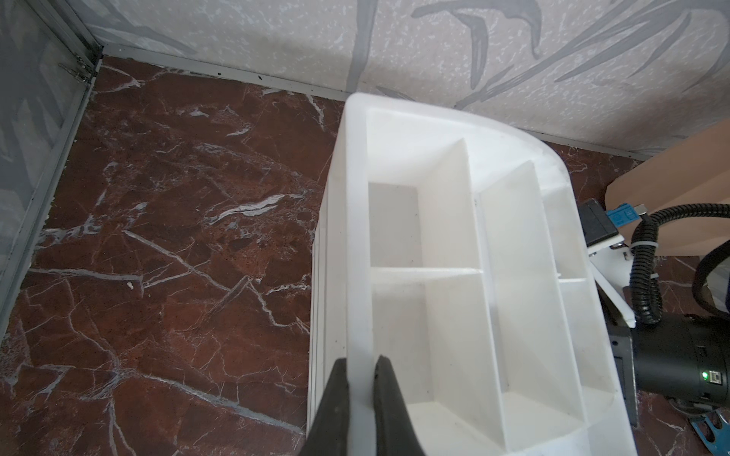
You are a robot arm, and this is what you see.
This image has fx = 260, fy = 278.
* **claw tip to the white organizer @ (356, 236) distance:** 4.8 cm.
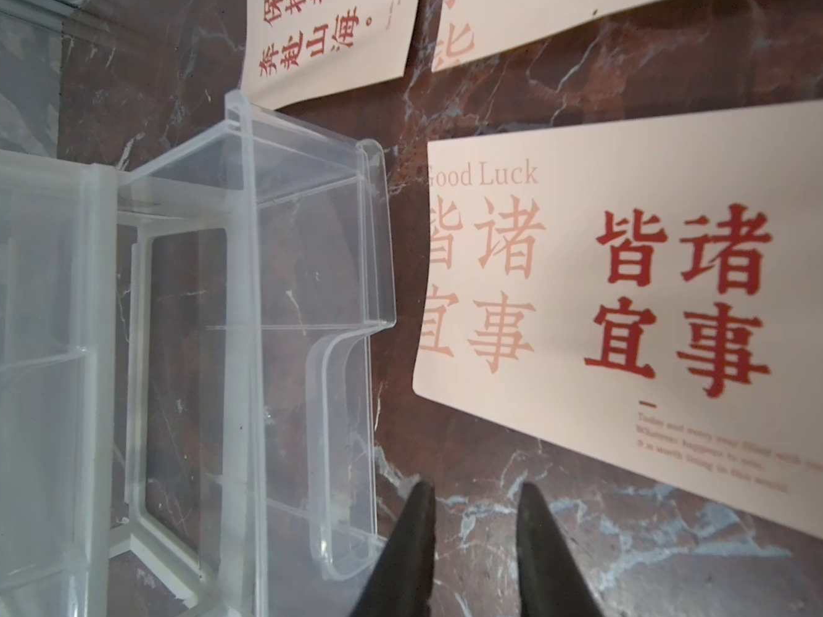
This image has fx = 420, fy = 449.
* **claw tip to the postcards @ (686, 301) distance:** 7.5 cm.
